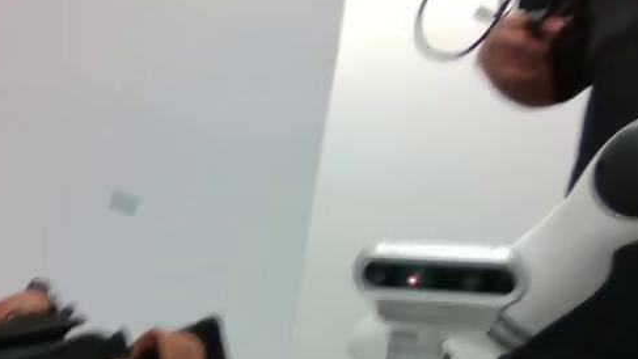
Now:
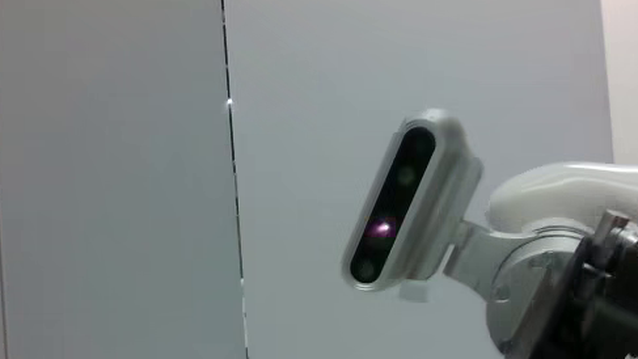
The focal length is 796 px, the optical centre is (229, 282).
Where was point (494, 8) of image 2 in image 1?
out of view
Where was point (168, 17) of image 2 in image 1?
out of view
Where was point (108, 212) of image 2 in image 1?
out of view
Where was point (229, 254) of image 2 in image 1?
out of view
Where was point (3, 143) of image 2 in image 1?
out of view
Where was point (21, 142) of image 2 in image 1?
out of view
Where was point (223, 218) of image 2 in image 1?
out of view
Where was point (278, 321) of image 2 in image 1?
out of view
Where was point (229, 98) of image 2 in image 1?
out of view
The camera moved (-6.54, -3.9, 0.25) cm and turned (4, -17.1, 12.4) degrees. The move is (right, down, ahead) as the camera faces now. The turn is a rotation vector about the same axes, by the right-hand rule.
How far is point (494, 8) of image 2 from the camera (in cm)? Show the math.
Match in image 1: out of view, so can't triangulate
Depth: about 83.2 cm
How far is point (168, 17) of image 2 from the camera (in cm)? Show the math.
Match in image 1: out of view, so can't triangulate
Depth: about 83.8 cm
